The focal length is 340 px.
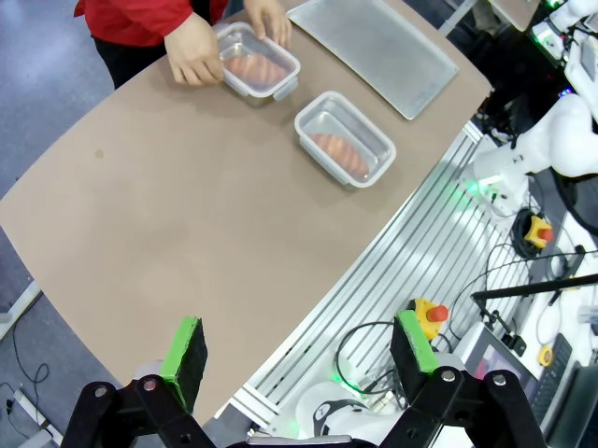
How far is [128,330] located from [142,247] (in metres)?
0.149

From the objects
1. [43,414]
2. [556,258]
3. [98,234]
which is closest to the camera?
[98,234]

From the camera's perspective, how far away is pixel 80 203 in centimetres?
54.0

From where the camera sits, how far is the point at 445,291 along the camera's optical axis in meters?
0.833

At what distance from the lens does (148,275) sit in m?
0.548

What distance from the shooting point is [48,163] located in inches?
21.10

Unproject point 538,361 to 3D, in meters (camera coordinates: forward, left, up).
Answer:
(0.801, -0.739, -0.409)

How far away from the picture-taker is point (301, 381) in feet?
2.312

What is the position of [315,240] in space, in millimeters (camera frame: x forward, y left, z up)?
(629, -31, -21)

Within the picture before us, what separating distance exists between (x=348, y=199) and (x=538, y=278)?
0.767 m

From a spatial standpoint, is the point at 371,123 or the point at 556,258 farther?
the point at 556,258

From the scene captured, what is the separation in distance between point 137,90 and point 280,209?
0.393m

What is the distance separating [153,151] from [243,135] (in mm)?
177

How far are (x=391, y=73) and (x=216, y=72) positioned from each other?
440mm

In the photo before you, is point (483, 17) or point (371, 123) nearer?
point (371, 123)

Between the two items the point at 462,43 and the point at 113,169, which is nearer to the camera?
the point at 113,169

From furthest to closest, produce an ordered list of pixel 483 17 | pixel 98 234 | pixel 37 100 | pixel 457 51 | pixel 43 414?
pixel 483 17, pixel 37 100, pixel 43 414, pixel 457 51, pixel 98 234

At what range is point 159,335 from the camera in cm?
53.1

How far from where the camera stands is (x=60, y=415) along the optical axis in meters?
1.144

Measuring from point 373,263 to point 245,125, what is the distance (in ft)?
1.428

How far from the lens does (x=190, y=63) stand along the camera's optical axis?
0.541 metres

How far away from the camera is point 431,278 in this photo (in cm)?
82.9

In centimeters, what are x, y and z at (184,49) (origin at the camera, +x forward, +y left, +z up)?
(52.5, 20.5, 32.1)
